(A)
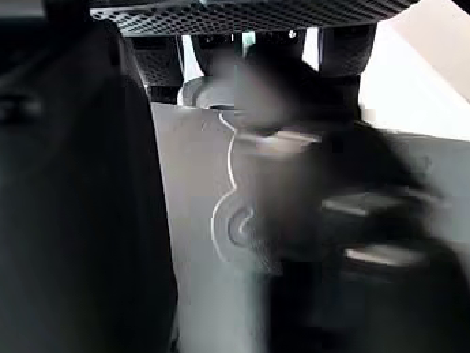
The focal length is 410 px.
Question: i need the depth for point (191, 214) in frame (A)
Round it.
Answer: 8 cm

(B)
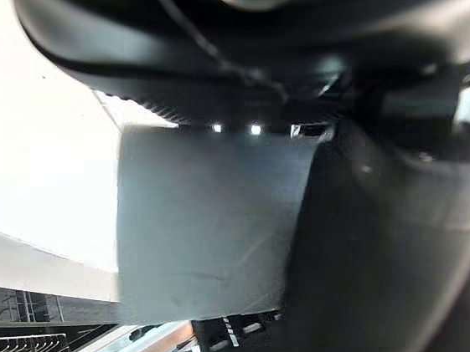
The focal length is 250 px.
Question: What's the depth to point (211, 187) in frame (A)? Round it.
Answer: 8 cm

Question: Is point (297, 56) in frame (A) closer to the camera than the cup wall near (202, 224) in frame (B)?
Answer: no

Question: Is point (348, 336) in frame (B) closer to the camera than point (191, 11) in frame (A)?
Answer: yes

